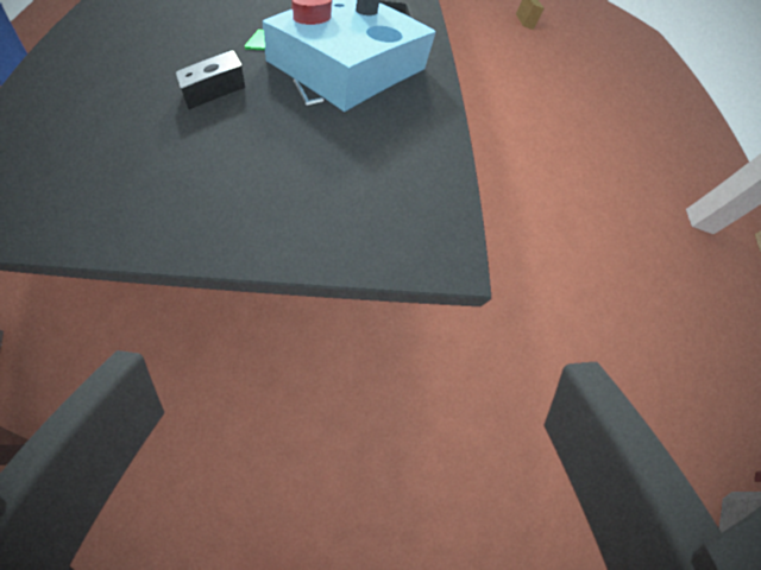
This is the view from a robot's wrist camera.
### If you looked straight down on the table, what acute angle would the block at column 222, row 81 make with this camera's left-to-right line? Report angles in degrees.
31°

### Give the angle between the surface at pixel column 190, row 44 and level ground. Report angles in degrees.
0°

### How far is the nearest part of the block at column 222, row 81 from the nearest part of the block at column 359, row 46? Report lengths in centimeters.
4.3 centimeters

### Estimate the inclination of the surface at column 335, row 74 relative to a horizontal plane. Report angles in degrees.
90°

